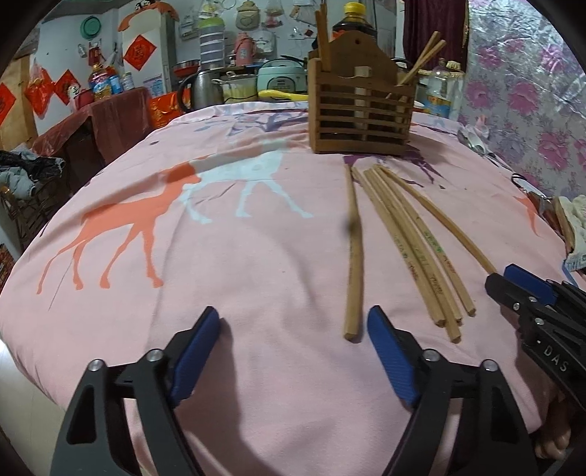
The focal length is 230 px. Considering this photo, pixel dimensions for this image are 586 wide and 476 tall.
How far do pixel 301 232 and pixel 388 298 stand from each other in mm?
80

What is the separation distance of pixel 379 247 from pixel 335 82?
214 millimetres

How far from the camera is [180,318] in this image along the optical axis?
114mm

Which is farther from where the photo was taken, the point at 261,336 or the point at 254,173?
the point at 254,173

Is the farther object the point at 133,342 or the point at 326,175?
the point at 326,175

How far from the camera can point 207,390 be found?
8.4 cm

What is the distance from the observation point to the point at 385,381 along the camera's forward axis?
8.8 cm

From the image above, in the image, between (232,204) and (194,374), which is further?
(232,204)

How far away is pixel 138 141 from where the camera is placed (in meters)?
1.511

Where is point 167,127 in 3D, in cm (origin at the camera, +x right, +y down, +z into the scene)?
(-35.1, -31.4, 51.5)

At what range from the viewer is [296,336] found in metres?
0.109

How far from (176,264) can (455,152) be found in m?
0.507

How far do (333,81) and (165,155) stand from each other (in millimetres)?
283

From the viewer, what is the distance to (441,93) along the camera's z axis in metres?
0.620

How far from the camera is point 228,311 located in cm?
12.0

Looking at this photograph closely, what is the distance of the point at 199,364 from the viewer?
79 mm

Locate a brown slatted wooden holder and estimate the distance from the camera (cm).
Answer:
(362, 109), 25.7 cm

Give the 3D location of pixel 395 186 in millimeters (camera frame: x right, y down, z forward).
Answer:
(113, -59, 231)
